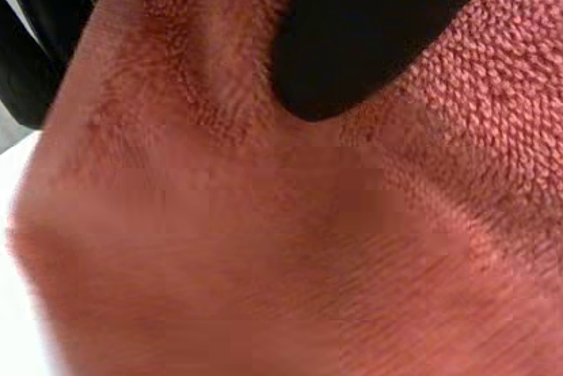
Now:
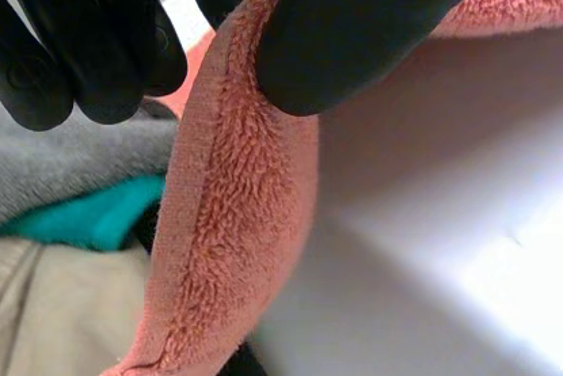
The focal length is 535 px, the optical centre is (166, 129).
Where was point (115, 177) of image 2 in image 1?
out of view
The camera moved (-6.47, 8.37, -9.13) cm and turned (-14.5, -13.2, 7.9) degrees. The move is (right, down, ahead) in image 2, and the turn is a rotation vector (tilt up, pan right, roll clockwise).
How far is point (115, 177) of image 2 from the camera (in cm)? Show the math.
In image 1: out of view, so can't triangulate
Depth by eye ≈ 27.6 cm
